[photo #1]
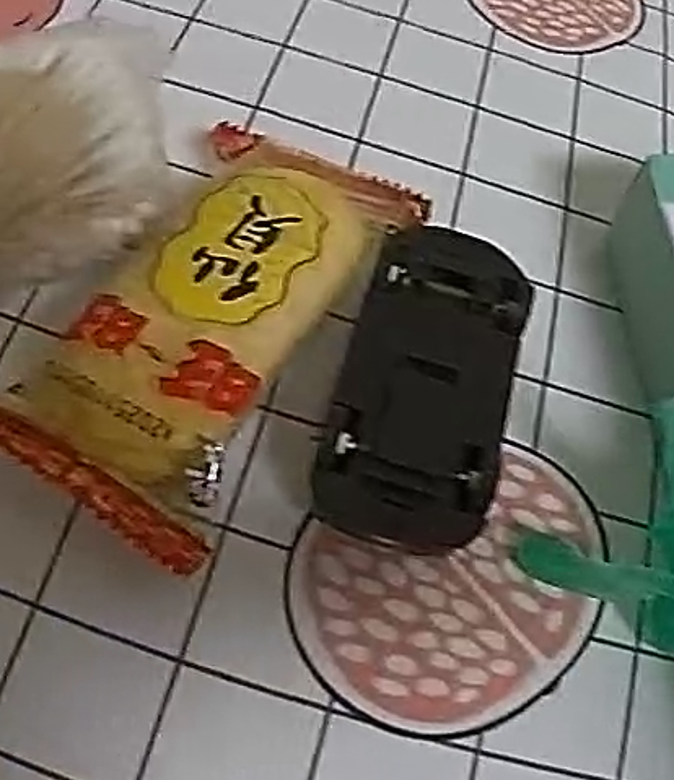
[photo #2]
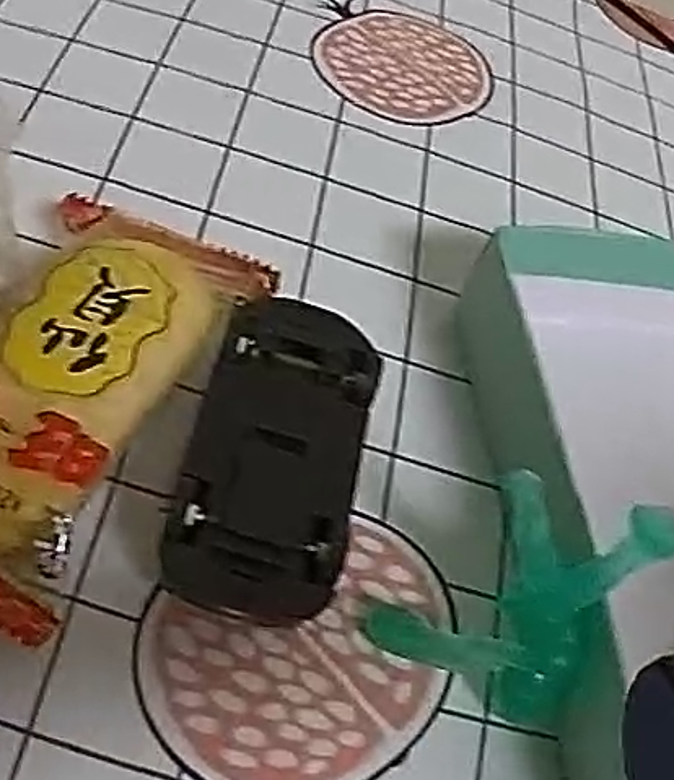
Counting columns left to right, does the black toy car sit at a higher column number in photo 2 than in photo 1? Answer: no
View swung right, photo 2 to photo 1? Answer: no
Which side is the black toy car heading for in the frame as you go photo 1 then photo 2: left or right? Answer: left
